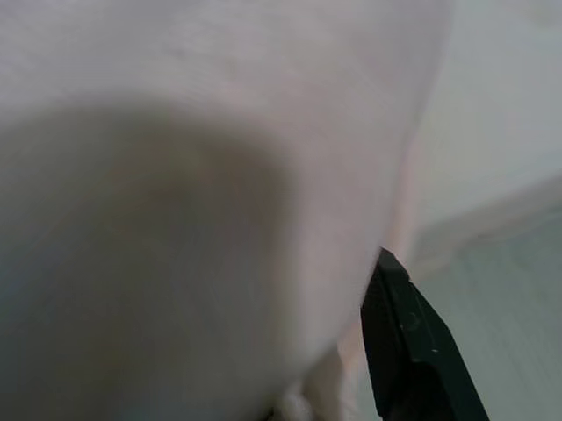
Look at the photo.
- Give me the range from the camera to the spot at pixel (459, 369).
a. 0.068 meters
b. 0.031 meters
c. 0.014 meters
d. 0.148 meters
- a.
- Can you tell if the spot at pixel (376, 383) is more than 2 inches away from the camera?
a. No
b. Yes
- b.
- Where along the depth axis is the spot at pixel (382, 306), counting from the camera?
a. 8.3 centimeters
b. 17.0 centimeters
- a.
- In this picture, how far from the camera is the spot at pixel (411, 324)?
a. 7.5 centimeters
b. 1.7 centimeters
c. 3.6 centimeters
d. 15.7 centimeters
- a.
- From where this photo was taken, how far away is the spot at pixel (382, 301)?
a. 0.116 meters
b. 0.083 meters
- b.
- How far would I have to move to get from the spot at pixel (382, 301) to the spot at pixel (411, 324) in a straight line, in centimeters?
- 0.9 centimeters
